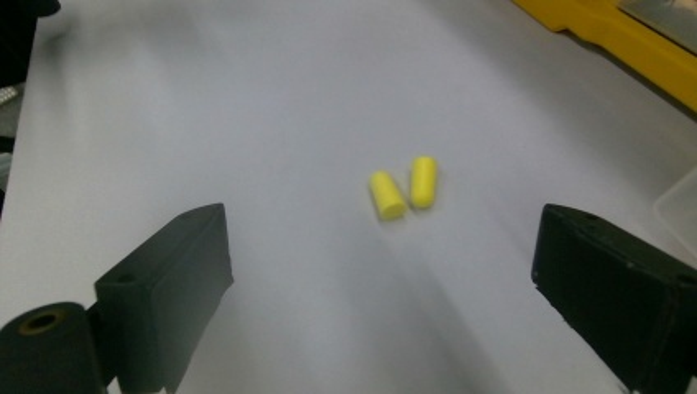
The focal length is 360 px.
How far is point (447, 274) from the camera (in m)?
0.15
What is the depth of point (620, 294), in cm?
6.9
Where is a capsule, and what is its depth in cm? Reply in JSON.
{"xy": [390, 206], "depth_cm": 16.4}
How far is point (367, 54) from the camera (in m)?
0.24
